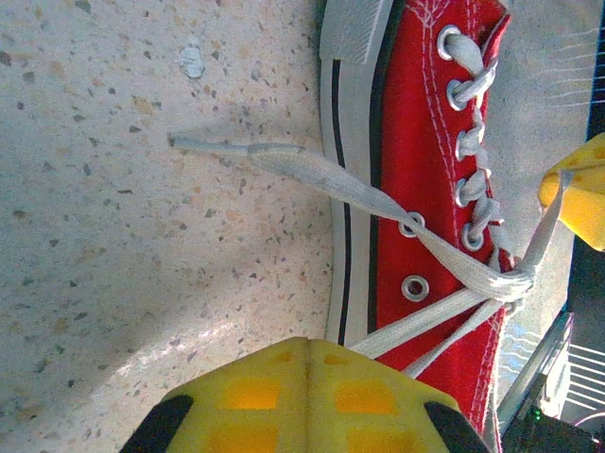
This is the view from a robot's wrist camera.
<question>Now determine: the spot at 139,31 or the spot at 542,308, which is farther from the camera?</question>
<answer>Comparing how far the spot at 139,31 and the spot at 542,308 are from the camera, the farther is the spot at 542,308.</answer>
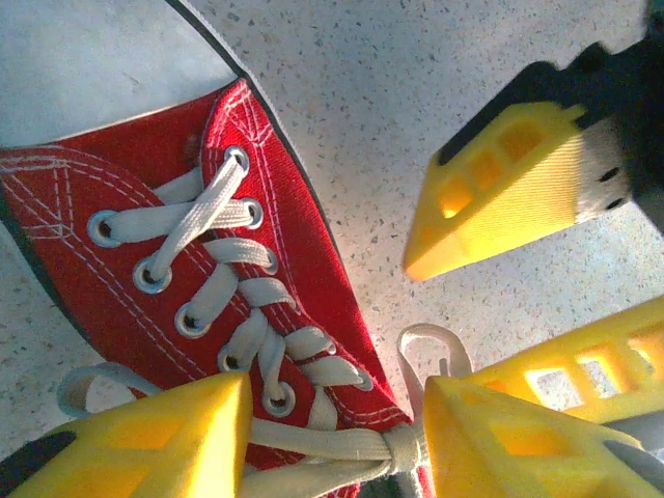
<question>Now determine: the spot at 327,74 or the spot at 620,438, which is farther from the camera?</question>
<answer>Comparing how far the spot at 327,74 and the spot at 620,438 are from the camera, the farther is the spot at 327,74.</answer>
